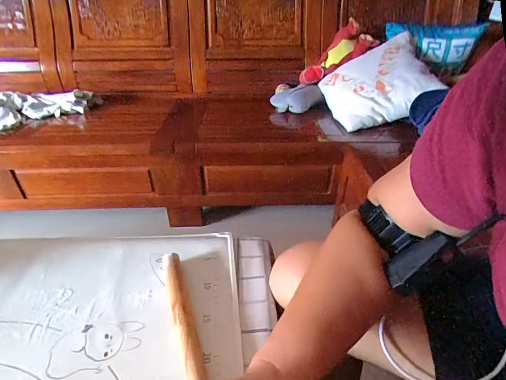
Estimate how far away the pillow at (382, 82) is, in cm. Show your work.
Opposite edges: (332, 116), (426, 65)
True span ≈ 39.9 cm
Apparent span = √((426 - 332)² + (116 - 65)²) = 107 px
Focal length ≈ 320 px
Distance = focal length × true span / apparent span = 320 × 39.9 / 107 = 119.3 cm
